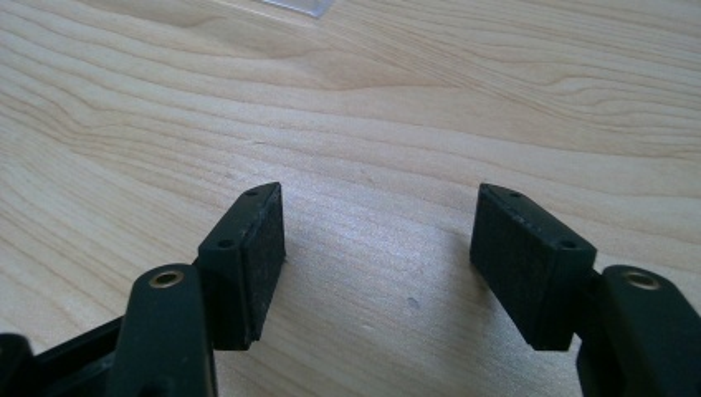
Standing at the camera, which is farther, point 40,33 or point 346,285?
point 40,33

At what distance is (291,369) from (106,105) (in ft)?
0.394

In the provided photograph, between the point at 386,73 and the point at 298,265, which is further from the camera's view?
the point at 386,73

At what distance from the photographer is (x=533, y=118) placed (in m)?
0.134

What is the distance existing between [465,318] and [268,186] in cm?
6.4

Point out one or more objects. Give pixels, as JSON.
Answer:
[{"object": "clear rack", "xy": [298, 5]}]

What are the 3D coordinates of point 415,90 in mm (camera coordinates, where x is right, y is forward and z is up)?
(26, 141, 42)

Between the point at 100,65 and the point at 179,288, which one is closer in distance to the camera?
the point at 179,288

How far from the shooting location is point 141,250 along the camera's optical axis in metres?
0.108

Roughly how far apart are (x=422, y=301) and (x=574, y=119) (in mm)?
93

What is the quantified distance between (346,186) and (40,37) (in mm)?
153

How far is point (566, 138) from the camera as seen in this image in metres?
0.130

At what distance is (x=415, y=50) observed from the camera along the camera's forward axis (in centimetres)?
15.2

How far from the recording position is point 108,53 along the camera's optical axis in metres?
0.150

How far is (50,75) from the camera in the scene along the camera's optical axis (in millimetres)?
144

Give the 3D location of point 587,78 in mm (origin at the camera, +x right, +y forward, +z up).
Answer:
(97, 145, 49)

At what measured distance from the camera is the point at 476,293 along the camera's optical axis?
0.336ft

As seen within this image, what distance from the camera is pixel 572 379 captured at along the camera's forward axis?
9.2cm
